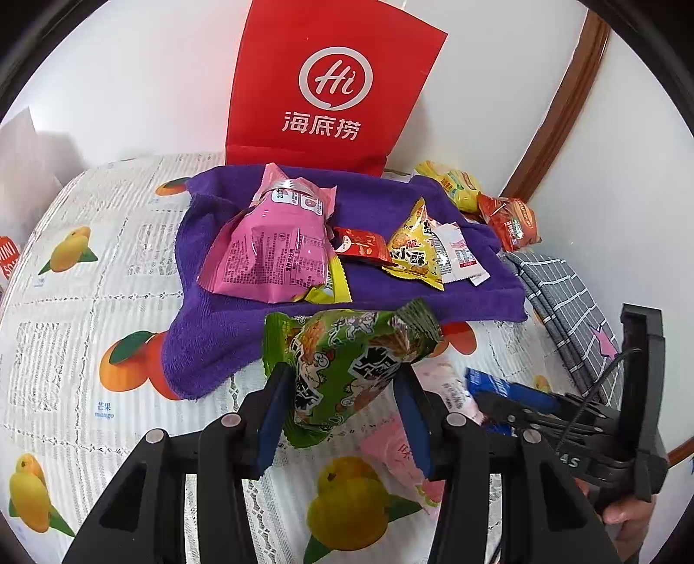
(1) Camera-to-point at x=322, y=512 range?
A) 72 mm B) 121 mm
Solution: B) 121 mm
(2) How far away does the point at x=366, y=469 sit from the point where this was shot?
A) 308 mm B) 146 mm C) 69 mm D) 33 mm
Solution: B) 146 mm
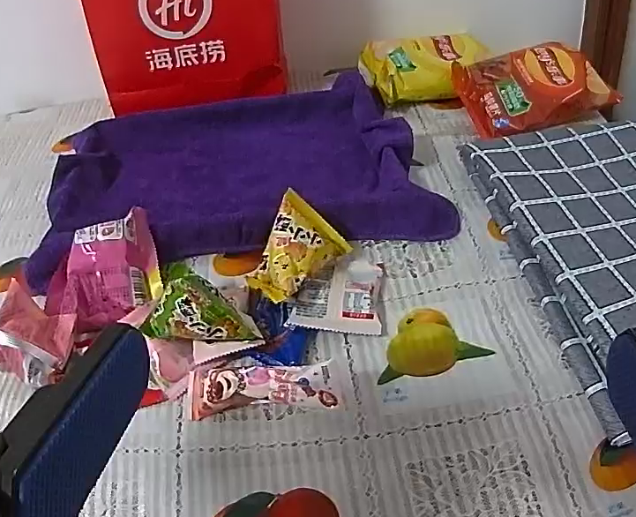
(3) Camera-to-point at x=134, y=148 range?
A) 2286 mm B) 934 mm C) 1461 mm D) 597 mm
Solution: D) 597 mm
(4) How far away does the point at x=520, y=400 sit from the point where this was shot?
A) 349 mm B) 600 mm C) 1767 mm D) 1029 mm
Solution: A) 349 mm
